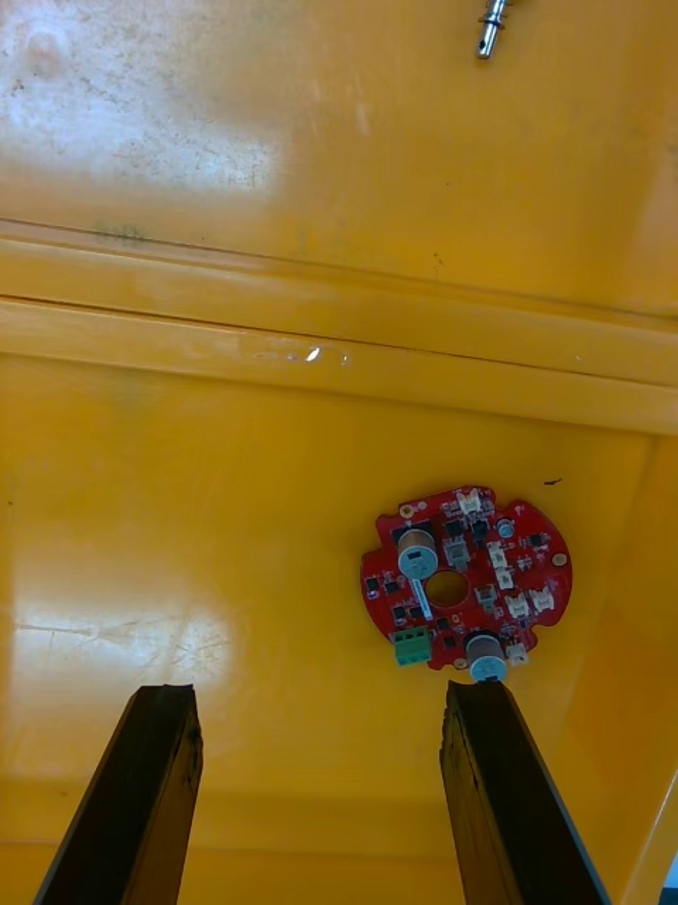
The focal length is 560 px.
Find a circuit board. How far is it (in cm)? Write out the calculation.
Location: (509, 573)
Edge pixels: (362, 576), (571, 576)
Size in the image = 571 - 362 = 209 px
True size ≈ 9.1 cm
Distance = focal length × true size / size in the image = 560 × 9.1 / 209 = 24.4 cm
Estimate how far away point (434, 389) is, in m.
0.16
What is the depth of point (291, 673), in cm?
26.8
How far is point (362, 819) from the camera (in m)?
0.30
